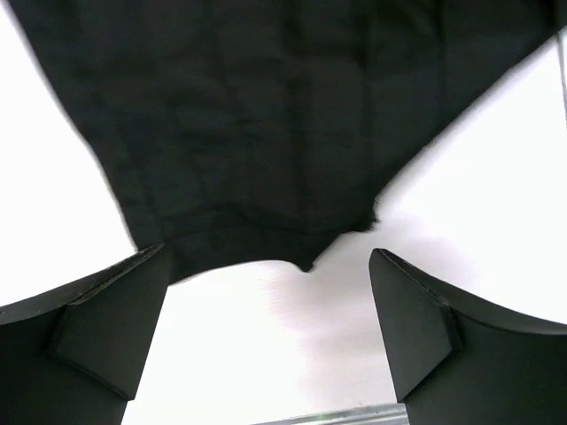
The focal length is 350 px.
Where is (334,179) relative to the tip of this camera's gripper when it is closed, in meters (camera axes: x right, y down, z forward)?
(0.044, -0.046, 0.110)

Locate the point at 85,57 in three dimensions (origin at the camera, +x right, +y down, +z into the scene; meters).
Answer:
(-0.147, -0.118, 0.252)

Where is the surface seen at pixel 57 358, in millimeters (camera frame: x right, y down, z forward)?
(-50, 31, 75)

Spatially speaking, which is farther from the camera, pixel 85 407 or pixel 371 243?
pixel 371 243

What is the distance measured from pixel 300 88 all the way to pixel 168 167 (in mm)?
117

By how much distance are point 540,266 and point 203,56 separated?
30.0 cm

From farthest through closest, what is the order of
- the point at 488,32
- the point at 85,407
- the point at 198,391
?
the point at 198,391
the point at 488,32
the point at 85,407

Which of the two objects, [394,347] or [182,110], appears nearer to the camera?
[394,347]

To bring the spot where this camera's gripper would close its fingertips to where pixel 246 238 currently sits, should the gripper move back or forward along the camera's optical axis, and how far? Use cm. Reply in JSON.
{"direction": "forward", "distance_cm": 12.9}

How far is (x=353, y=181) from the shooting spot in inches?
10.20

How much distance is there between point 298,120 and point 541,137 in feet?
0.571

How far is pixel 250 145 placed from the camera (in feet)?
0.847

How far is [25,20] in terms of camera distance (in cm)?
24.9

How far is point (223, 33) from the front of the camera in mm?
240

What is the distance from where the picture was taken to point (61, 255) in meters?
0.292

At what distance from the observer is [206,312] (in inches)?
11.69

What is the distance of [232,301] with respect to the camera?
0.293 meters

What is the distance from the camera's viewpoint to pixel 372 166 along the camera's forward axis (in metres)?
0.256

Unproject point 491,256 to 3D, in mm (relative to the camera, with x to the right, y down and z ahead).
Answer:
(160, 30, 266)

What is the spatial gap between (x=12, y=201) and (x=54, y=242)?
4.7cm

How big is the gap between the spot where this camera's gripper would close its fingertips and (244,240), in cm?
13.2

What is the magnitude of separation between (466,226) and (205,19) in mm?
243

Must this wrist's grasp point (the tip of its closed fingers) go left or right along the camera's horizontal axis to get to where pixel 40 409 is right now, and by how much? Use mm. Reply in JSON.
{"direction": "left", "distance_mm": 46}

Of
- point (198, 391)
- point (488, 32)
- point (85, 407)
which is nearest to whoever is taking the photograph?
point (85, 407)

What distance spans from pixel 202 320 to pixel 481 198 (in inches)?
9.66

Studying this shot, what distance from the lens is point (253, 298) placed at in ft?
0.954
